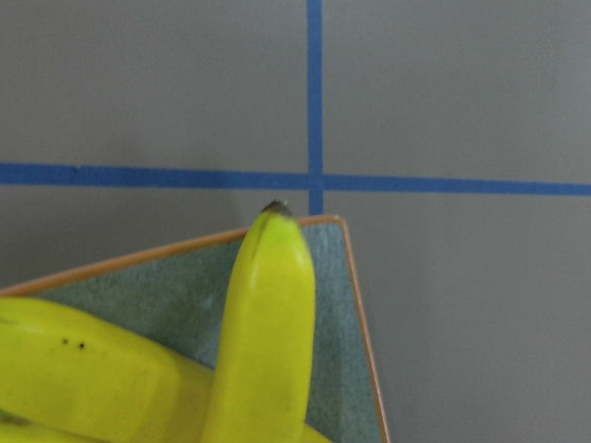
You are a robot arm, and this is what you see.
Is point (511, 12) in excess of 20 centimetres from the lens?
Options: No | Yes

Yes

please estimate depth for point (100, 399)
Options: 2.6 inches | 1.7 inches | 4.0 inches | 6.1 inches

6.1 inches

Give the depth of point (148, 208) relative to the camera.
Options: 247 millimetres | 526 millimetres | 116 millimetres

247 millimetres

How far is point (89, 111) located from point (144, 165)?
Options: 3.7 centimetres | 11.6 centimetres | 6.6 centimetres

3.7 centimetres

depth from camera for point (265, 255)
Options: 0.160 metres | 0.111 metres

0.160 metres

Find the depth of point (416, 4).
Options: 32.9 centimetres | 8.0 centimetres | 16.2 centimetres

32.9 centimetres

